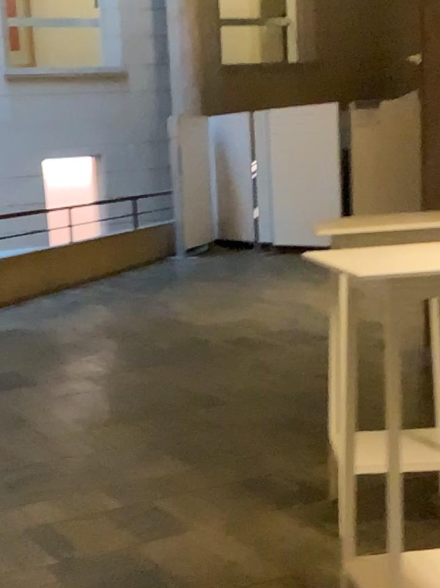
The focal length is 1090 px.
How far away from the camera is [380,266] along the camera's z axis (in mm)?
2753

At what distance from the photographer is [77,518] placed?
4388 millimetres

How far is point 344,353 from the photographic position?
3.07m

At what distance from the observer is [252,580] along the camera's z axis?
3686 mm

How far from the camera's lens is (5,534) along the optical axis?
4.26 m

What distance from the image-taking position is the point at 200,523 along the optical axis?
4247mm
